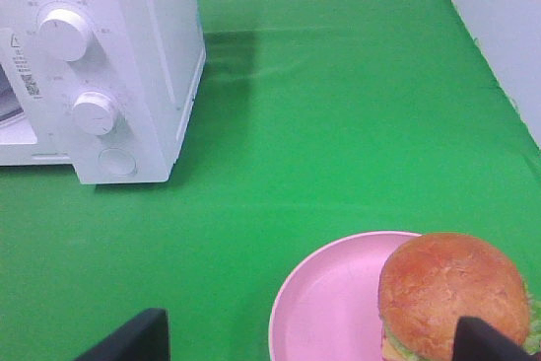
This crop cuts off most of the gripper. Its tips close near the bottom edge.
What left-right shift would put the TCP in line with the burger @ (448, 295) in m? Format: JSON Use signs: + is left. -> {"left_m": -0.090}
How far are the tips of the gripper jaws from the round pink plate @ (324, 344) in m? Format: JSON -> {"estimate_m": 0.281}
How far away along the pointing direction is the burger @ (448, 295) from the gripper fingertips in m? Format: JSON -> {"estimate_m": 0.180}
